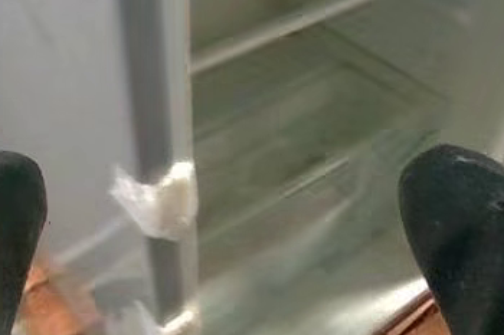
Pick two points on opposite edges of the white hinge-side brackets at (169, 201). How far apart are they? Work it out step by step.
Physical size ≈ 4.1 cm
Edge pixels: (122, 208), (197, 198)
Size in pixels = sqrt((197 - 122)^2 + (208 - 198)^2) = 76 px
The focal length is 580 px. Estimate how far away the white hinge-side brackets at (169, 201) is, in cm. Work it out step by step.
Depth = focal length * physical size / size in pixels = 580 * 4.1 / 76 = 31.3 cm
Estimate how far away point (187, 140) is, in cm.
29.1
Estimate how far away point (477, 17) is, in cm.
55.1
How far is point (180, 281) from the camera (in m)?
0.360
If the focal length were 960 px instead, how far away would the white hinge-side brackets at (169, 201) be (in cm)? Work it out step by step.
Depth = focal length * physical size / size in pixels = 960 * 4.1 / 76 = 51.8 cm
